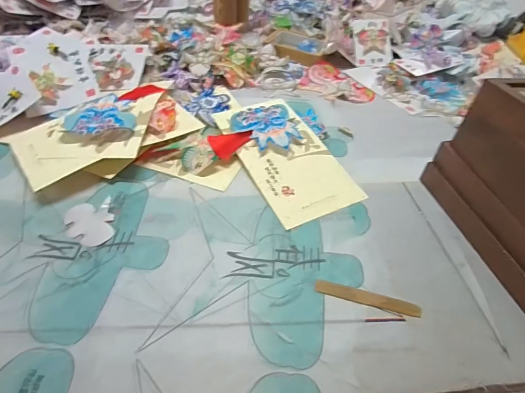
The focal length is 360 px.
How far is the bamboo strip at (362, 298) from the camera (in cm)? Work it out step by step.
Edges: (315, 284), (421, 313)
Physical span ≈ 15.4 cm
Span in the image = √((421 − 315)² + (313 − 284)²) = 110 px
Depth = focal length × physical span ÷ span in the image = 360 × 15.4 ÷ 110 = 50.4 cm
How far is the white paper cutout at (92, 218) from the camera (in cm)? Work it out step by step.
Edges: (63, 219), (114, 219)
Physical span ≈ 8.0 cm
Span in the image = 114 − 63 = 51 px
Depth = focal length × physical span ÷ span in the image = 360 × 8.0 ÷ 51 = 56.5 cm
